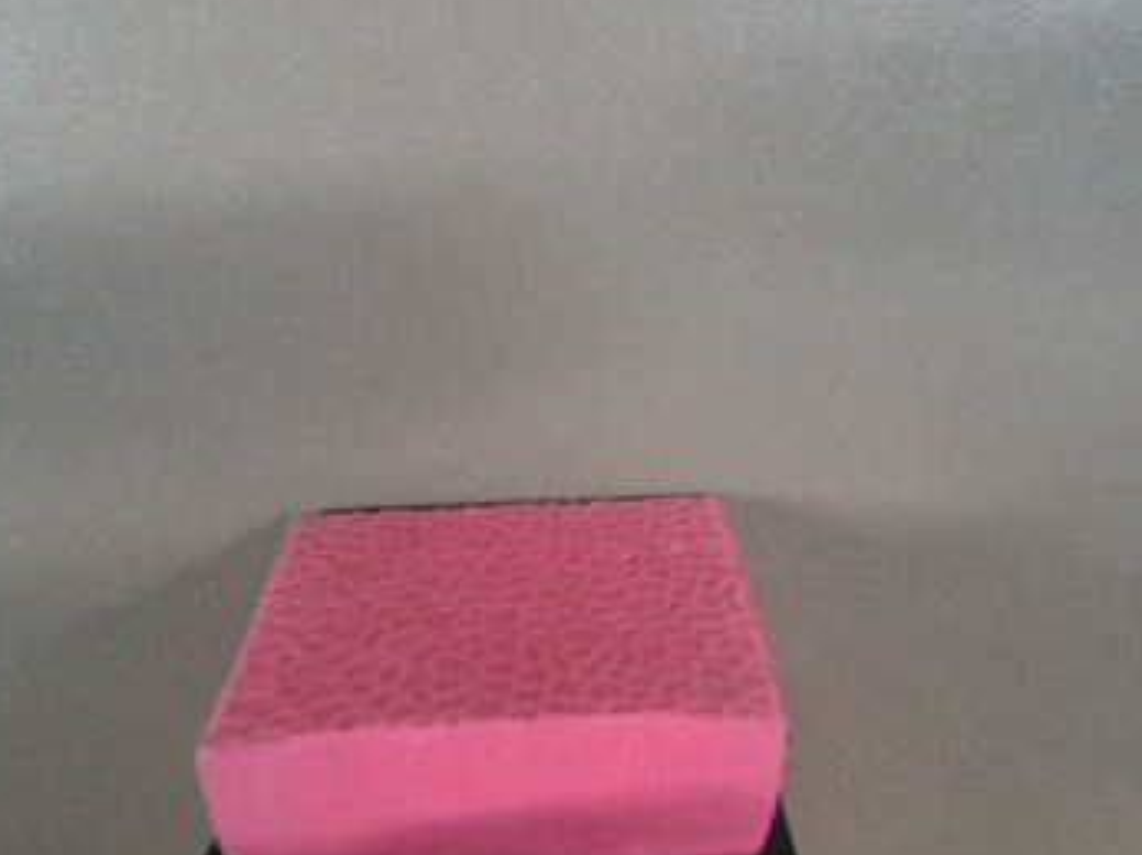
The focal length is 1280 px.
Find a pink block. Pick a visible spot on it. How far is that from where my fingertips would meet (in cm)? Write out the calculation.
Where the fingertips would meet: pixel (514, 813), depth ≈ 16.4 cm
Pink block: pixel (493, 741), depth ≈ 12.1 cm
Forward = object depth - fingertip depth = 12.1 - 16.4 = -4.3 cm
Right of the fingertips ≈ 0.1 cm
Down from the fingertips ≈ -2.3 cm
Total distance = sqrt(forward^2 + right^2 + down^2) = sqrt((-4.3)^2 + 0.1^2 + (-2.3)^2) = 4.9 cm
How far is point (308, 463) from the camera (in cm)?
18.3
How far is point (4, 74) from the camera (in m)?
0.17
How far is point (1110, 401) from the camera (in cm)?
18.4
